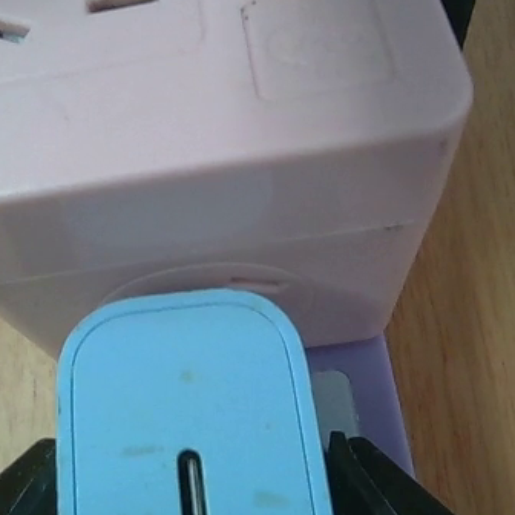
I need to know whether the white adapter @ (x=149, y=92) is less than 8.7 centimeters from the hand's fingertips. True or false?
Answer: true
